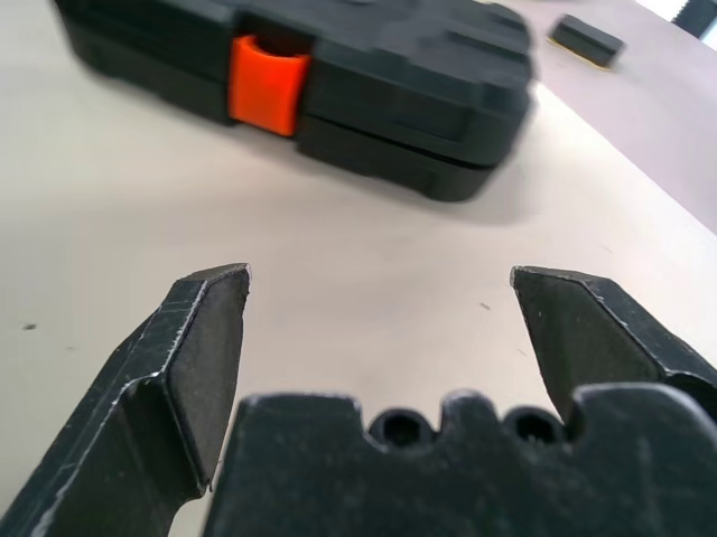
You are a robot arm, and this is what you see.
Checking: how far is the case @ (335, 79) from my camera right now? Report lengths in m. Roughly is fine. about 0.19 m
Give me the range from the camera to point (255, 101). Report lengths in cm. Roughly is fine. about 21 cm
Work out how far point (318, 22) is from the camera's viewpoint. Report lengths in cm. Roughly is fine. about 20 cm
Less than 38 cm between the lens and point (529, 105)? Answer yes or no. yes
